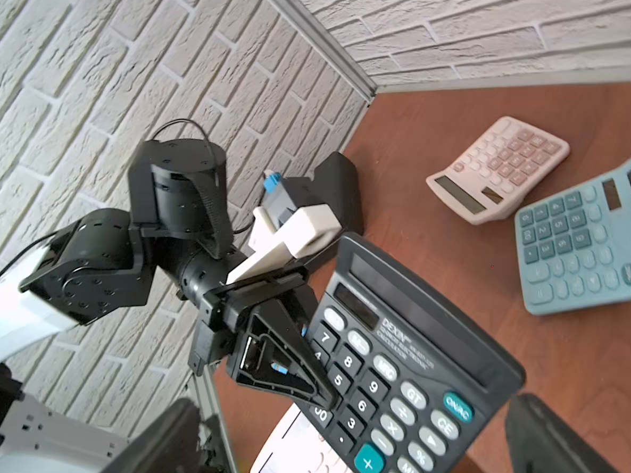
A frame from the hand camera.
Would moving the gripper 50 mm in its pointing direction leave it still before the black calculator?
Yep
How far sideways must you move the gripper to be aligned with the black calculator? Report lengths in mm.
Right 39 mm
